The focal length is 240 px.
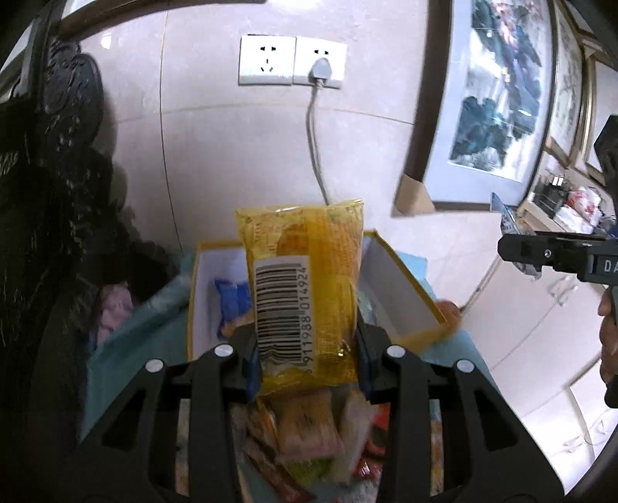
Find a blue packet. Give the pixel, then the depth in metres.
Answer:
(232,306), 0.365 metres

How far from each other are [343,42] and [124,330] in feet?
1.94

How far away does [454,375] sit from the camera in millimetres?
61

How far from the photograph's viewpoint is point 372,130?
401 millimetres

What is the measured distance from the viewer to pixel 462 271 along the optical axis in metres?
0.83

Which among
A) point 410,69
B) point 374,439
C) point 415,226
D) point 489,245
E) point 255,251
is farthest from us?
point 489,245

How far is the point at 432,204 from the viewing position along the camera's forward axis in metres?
0.48

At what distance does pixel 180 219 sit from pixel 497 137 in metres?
0.79

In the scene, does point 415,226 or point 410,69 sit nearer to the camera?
point 410,69

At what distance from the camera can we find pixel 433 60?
30.2cm

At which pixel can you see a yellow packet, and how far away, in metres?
[305,286], 0.096 metres

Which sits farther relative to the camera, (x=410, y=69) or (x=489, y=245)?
(x=489, y=245)

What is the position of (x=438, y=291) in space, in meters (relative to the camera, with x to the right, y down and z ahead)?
(0.541, 0.189, 0.871)

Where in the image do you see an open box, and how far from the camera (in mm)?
[402, 294], 367 mm

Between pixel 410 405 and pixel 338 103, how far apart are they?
0.42 metres

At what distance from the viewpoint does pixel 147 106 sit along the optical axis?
26.5 centimetres

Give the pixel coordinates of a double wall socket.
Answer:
[292,60]

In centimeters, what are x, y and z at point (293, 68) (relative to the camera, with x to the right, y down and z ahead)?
(-2.3, -27.7, 29.6)

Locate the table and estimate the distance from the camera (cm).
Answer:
(128, 348), 28.4 cm

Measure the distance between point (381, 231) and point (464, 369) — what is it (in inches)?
20.62

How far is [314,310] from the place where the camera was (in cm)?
9.4

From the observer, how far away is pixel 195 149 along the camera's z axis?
0.34 m

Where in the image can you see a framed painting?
(498, 97)
